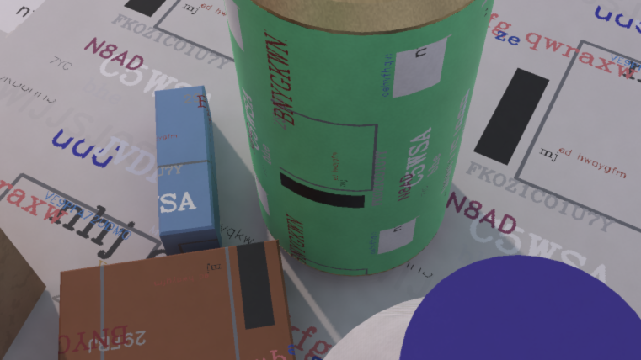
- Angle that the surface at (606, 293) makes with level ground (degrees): 0
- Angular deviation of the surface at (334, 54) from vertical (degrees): 0
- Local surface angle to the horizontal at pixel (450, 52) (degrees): 90
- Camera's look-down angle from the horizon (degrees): 57
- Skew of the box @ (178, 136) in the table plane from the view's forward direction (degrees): 6
